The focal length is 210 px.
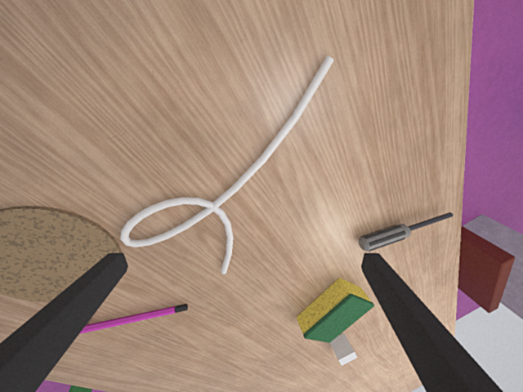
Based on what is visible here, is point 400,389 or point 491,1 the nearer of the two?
point 400,389

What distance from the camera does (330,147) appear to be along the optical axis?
0.632ft

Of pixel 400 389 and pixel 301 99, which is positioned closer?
pixel 301 99

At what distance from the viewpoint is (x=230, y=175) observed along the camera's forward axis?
0.592 ft

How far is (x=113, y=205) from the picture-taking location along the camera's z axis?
0.549ft

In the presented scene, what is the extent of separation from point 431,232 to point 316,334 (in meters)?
0.222

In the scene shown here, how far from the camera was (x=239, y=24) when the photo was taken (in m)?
0.131

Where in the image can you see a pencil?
(134,318)

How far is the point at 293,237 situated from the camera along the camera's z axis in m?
0.238

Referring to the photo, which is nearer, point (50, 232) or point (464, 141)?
point (50, 232)

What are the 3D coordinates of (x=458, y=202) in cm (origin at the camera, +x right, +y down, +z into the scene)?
(26.7, 0.8, 28.5)

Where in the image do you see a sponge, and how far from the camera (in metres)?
[333, 311], 0.283 metres

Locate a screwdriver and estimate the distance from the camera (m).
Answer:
[394,234], 0.258 m

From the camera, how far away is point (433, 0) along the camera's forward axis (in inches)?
6.04

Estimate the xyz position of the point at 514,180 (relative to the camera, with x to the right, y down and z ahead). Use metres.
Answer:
(2.143, -0.128, 1.778)

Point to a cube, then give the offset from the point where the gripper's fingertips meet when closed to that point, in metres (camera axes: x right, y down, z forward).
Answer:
(343, 350), offset (0.158, 0.252, 0.290)

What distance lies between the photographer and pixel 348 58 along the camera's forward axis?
0.519ft

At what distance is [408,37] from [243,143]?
0.151 m

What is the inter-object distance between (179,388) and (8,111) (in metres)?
0.425

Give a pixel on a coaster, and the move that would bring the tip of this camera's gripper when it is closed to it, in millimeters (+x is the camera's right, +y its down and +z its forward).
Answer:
(47, 251), offset (-163, 16, 76)

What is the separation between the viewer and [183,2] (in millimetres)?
120

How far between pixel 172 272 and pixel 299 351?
318mm
